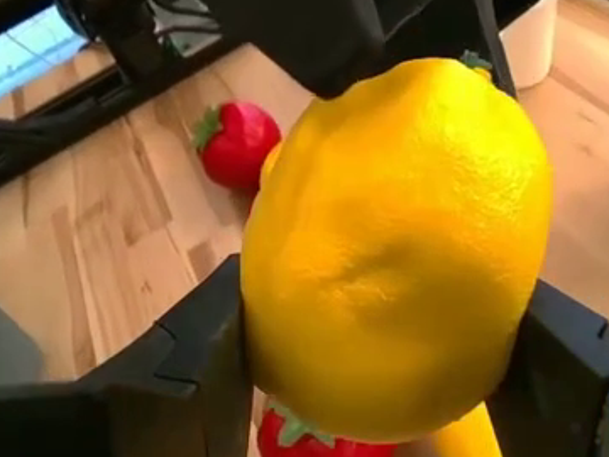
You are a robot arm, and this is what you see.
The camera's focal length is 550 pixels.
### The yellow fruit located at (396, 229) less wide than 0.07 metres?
Yes.

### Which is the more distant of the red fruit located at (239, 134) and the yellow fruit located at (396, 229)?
The red fruit is the more distant one.

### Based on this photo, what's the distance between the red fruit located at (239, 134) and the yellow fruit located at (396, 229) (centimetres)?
Best guess: 34.3 centimetres.

